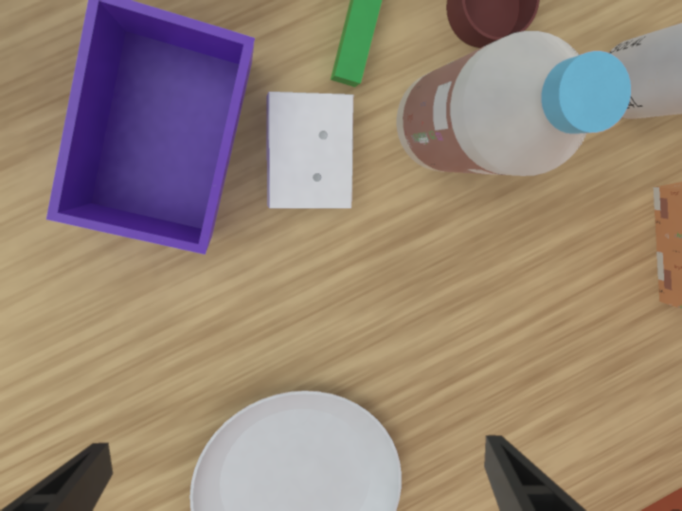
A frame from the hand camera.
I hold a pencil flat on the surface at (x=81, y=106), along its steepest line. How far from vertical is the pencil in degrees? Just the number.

1

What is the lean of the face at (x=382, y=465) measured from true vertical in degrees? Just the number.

60

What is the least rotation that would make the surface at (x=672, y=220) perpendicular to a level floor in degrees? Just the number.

0

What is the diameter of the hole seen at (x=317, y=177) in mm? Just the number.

5

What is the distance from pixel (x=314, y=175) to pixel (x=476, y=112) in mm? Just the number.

119

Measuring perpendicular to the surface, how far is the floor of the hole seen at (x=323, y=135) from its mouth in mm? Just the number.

4

